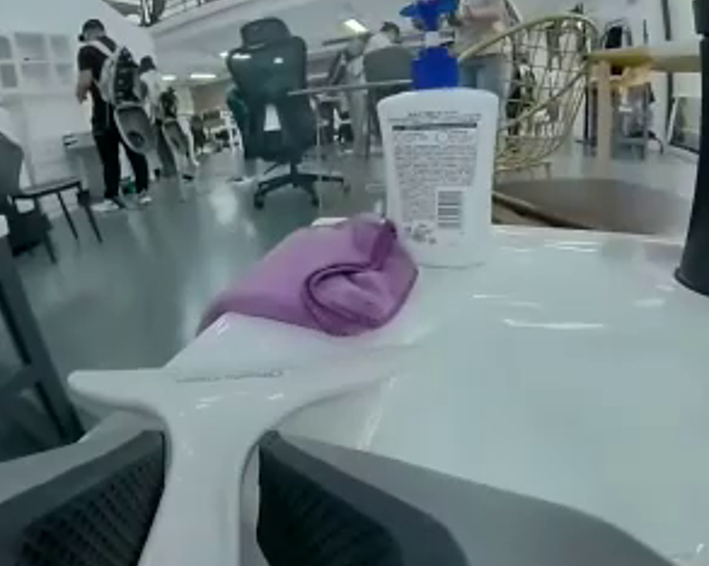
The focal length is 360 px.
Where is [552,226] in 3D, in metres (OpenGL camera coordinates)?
(0.297, 0.078, -0.551)

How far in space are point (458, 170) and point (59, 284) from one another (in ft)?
6.04

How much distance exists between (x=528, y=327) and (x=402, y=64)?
4.965ft

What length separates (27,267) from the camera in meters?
1.51

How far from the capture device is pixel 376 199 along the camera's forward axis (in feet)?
7.41

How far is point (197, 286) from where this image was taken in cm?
135.7

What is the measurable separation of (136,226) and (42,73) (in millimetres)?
2182

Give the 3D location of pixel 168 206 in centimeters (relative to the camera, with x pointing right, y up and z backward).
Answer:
(-144.4, 60.7, -256.9)

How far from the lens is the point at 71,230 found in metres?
2.09

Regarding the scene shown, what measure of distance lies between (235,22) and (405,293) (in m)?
6.52

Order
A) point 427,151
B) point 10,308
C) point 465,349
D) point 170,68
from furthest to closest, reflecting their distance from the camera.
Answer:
point 170,68 → point 10,308 → point 427,151 → point 465,349

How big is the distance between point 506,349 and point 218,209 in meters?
2.43

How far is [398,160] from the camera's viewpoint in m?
0.25

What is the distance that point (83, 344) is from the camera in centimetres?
98.3

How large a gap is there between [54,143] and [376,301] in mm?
3853

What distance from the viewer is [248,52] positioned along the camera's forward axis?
175.9 centimetres

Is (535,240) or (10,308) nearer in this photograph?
(535,240)

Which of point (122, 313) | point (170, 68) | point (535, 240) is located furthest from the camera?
point (170, 68)

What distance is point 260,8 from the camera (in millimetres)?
4714

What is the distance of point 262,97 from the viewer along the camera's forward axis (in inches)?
75.16

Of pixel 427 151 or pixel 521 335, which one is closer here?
pixel 521 335

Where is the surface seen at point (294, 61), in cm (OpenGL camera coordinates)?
(-25.8, 119.1, -176.1)

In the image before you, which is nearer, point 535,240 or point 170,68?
point 535,240
